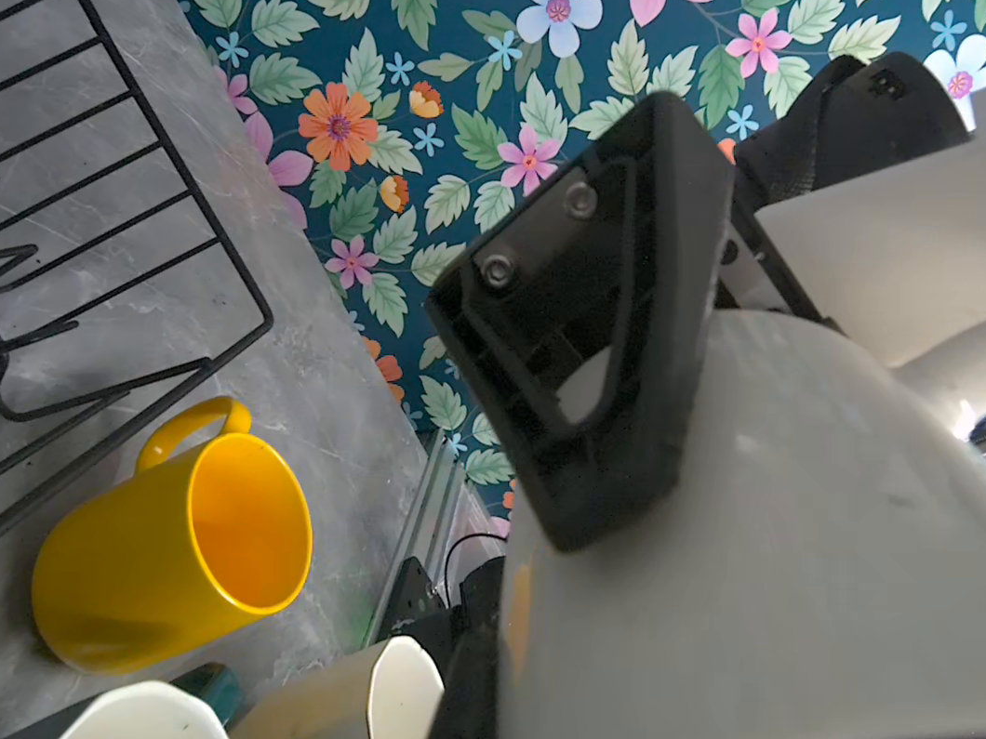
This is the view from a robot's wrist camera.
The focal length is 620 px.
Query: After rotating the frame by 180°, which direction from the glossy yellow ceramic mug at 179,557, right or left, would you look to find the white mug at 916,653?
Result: Left.
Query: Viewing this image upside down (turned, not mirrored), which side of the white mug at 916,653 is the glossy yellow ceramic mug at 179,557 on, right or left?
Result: Right.
